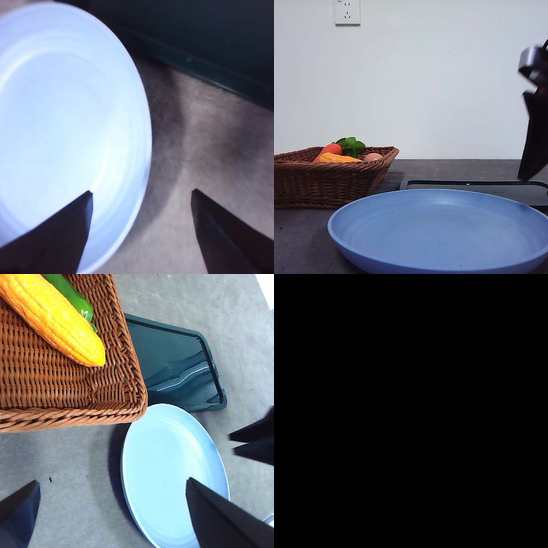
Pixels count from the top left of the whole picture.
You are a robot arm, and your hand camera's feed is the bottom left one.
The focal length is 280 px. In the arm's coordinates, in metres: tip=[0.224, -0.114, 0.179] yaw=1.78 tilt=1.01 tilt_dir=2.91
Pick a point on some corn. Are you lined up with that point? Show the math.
Corn: pixel (49, 314)
Spot straight below the gripper: (9, 531)
Error right in the image ≈ -0.017 m (measured parallel to the ground, though from here the point appears right of the landing spot)
Error up in the image ≈ 0.195 m
Image right, in the arm's axes = (cos(yaw), sin(yaw)) = (cos(1.78), sin(1.78)) = (-0.208, 0.978)
Image up, in the arm's axes = (-sin(yaw), cos(yaw)) = (-0.978, -0.208)
Move = error right * image right + error up * image up = -0.017 * (-0.208, 0.978) + 0.195 * (-0.978, -0.208) = (-0.187, -0.057) m
Goal = tip + move = (0.224, -0.114) + (-0.187, -0.057) = (0.037, -0.171) m
Distance to move = sqrt((-0.187)^2 + (-0.057)^2) = 0.195 m
Lined up (within 0.02 m)? 0.195 >= 0.02, so no
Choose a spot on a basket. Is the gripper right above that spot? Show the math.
Basket: pixel (36, 412)
Spot straight below the gripper: (9, 531)
Error right in the image ≈ -0.015 m (measured parallel to the ground, though from here the point appears right of the landing spot)
Error up in the image ≈ 0.080 m
Image right, in the arm's axes = (cos(yaw), sin(yaw)) = (cos(1.78), sin(1.78)) = (-0.208, 0.978)
Image up, in the arm's axes = (-sin(yaw), cos(yaw)) = (-0.978, -0.208)
Move = error right * image right + error up * image up = -0.015 * (-0.208, 0.978) + 0.080 * (-0.978, -0.208) = (-0.075, -0.031) m
Goal = tip + move = (0.224, -0.114) + (-0.075, -0.031) = (0.149, -0.145) m
Distance to move = sqrt((-0.075)^2 + (-0.031)^2) = 0.081 m
Lined up (within 0.02 m)? 0.081 >= 0.02, so no
